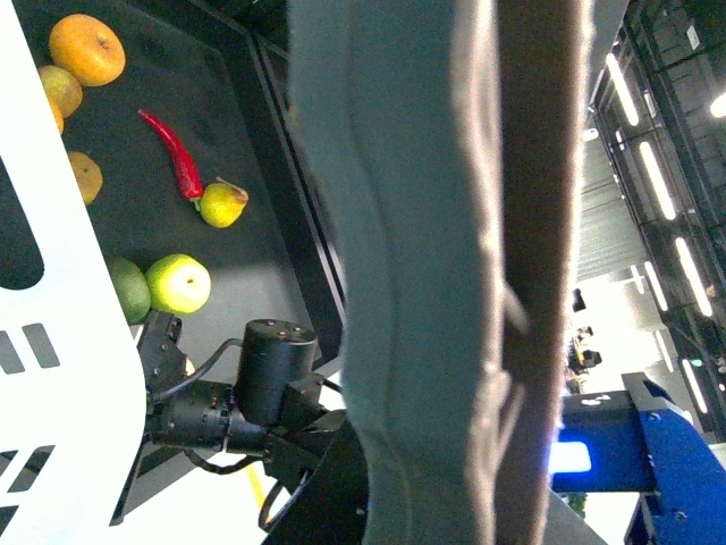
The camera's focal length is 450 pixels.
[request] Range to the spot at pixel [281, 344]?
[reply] 36.5 cm
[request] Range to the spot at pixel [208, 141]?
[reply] 80.9 cm
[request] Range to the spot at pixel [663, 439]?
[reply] 25.0 cm
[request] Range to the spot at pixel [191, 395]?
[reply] 36.1 cm
